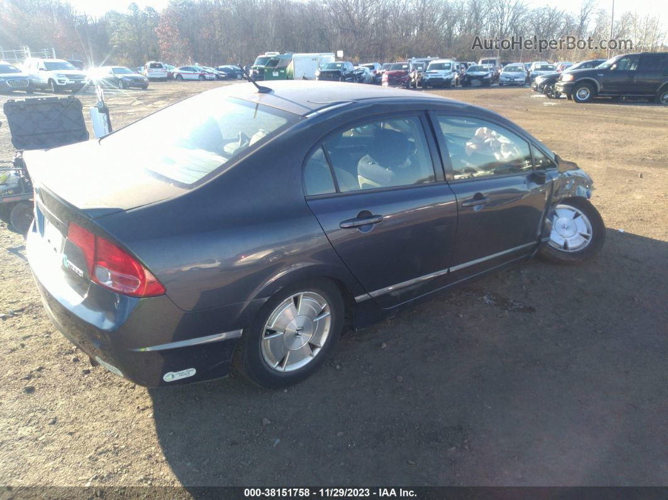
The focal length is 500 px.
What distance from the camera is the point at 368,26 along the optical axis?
65438 millimetres

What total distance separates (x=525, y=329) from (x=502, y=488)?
1.59 m

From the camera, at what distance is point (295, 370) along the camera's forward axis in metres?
3.04

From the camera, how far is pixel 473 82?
34.2 metres

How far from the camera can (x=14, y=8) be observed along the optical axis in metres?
62.0

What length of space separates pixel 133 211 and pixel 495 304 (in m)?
2.96

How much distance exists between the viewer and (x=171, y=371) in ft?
8.33

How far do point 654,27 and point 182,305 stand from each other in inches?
2232

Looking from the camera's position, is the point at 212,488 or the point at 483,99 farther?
the point at 483,99

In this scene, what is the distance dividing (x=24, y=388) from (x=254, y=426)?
1445 mm

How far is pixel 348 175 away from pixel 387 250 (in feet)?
1.76

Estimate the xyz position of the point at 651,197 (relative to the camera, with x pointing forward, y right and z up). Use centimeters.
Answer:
(708, 452, 74)

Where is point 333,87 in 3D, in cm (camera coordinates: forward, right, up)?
(374, 0, 122)

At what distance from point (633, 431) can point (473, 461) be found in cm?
98

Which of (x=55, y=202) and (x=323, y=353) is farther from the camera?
(x=323, y=353)

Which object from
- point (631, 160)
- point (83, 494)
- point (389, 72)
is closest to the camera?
point (83, 494)

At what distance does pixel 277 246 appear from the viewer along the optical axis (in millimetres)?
2639

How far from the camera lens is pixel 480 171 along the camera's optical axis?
12.4 feet

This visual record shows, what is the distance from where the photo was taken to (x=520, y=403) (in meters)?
2.98

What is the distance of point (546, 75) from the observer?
24703 mm

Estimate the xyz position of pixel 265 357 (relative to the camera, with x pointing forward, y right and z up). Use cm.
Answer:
(286, -40, -62)

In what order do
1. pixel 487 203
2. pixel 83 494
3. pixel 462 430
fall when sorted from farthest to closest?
1. pixel 487 203
2. pixel 462 430
3. pixel 83 494

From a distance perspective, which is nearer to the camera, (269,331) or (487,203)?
(269,331)
